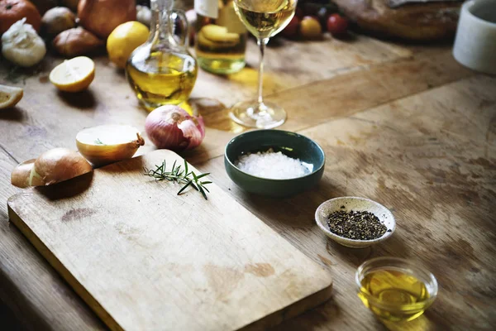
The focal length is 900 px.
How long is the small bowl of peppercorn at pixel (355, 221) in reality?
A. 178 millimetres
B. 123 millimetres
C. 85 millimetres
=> C
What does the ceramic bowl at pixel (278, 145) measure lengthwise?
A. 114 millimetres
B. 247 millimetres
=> A
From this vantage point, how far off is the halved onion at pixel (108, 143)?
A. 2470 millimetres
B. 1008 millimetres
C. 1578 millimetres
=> B
